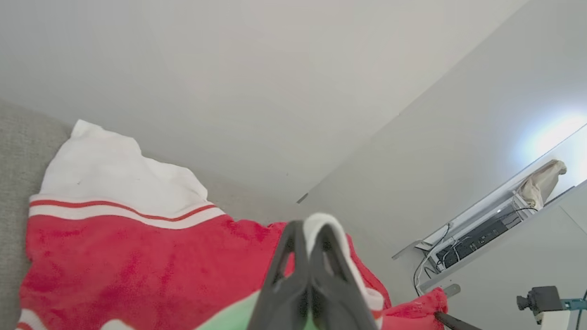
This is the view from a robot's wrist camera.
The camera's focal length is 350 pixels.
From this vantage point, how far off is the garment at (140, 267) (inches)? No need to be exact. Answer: 10 in
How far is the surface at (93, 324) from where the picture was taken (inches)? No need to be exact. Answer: 8 in
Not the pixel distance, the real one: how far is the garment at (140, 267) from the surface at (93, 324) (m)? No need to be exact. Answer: 0.05 m
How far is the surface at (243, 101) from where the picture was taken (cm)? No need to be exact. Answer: 59 cm
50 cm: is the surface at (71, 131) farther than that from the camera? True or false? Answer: false
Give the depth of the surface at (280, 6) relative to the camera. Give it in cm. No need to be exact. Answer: 50 cm
